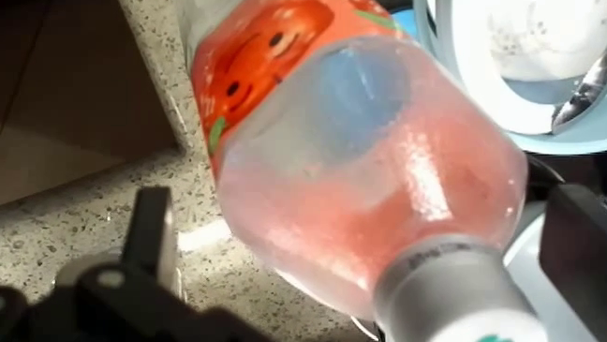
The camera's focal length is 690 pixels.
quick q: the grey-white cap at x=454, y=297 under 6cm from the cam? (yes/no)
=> No.
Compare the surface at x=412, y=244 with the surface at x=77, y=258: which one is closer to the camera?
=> The surface at x=412, y=244.
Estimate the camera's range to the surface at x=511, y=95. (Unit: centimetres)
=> 36.3cm.
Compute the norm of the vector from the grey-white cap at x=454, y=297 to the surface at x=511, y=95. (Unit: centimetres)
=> 23.4cm.
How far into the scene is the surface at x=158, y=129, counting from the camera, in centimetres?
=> 53.4cm.
